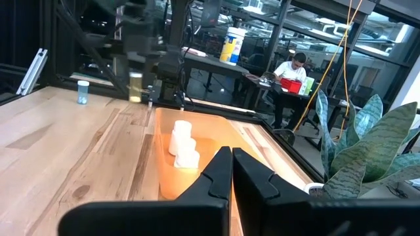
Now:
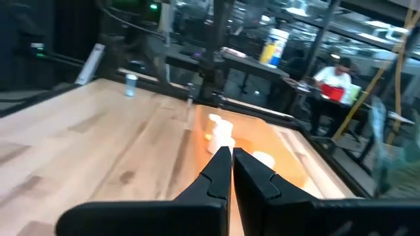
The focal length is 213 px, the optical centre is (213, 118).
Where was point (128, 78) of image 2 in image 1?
[80, 84]
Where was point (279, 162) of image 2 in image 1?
hidden
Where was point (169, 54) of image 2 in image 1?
[127, 56]
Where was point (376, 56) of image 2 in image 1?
[326, 50]
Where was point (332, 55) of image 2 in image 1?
[289, 50]
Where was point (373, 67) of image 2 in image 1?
[325, 60]
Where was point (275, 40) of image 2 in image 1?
[234, 38]
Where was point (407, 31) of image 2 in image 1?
[349, 26]
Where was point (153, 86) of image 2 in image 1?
[108, 91]
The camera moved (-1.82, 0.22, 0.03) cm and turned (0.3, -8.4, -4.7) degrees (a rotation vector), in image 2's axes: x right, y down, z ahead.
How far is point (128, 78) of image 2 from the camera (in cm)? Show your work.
Same point in image 1: (80, 84)
Lens distortion: small
Without the rotation = (80, 84) rotated by (-0.3, 8.4, 4.7) degrees = (123, 79)
Disparity in x = 123 - 128 = -5 px, too small to triangulate
Estimated depth ≈ 61.3 cm
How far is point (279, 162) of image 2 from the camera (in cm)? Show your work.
Same point in image 1: hidden, so can't triangulate
Estimated depth ≈ 45.0 cm
